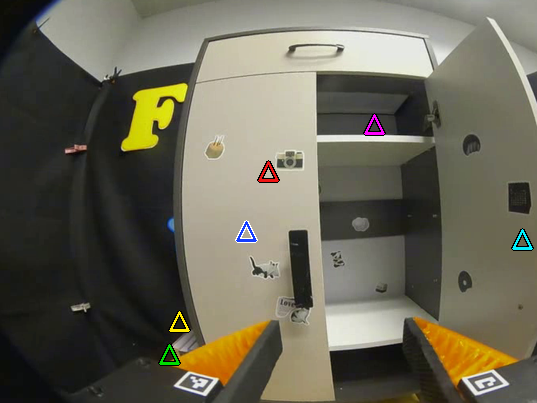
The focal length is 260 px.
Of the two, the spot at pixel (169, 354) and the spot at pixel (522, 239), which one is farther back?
spot at pixel (169, 354)
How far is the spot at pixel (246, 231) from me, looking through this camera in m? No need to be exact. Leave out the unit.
0.43
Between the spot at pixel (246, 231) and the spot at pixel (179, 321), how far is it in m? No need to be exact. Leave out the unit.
0.69
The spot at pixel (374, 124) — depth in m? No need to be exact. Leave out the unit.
0.71
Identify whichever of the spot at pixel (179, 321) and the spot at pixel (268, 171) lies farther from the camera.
spot at pixel (179, 321)
